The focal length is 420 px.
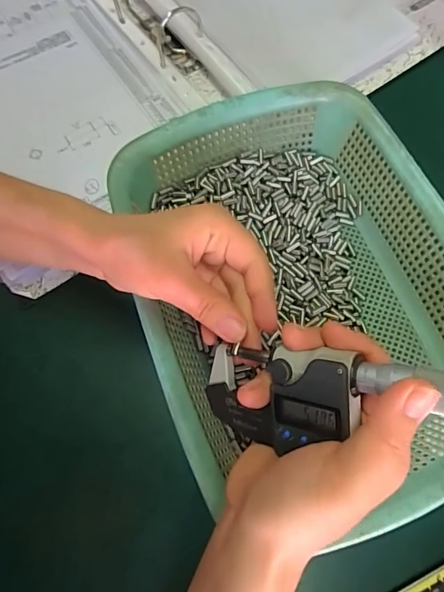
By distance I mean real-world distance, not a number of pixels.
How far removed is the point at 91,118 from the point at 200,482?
1.044 feet

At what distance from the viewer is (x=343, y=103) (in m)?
0.33

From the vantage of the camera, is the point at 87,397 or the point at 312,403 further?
the point at 87,397

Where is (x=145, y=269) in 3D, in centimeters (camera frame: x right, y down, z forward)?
(-4.1, -1.6, 23.0)

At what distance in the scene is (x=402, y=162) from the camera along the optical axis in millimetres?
301

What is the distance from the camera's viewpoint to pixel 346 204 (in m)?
0.36

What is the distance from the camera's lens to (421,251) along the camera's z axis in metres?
0.31

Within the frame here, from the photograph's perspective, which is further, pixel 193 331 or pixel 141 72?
pixel 141 72

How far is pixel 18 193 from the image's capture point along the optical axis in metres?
0.27

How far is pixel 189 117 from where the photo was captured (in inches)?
12.29

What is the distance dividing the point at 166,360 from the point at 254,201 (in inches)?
6.19

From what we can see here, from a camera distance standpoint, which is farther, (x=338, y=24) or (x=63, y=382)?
(x=338, y=24)

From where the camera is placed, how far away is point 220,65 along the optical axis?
0.38 m

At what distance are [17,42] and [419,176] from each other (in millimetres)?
397

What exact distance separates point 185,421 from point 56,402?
0.17 m

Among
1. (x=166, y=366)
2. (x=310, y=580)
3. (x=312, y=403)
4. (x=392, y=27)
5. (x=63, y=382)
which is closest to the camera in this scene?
(x=312, y=403)

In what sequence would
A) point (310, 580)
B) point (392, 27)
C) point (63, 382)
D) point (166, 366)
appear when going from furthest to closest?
point (392, 27) → point (63, 382) → point (310, 580) → point (166, 366)

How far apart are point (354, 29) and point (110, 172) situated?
0.34 m

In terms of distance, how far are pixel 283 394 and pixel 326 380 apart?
1.00 inches

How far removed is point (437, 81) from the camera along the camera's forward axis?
42.3 centimetres

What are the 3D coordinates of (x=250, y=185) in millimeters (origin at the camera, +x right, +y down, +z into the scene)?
(26, -96, 349)

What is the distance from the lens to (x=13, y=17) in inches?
16.12

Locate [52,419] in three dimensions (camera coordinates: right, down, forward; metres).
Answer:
(-0.141, 0.102, 0.376)
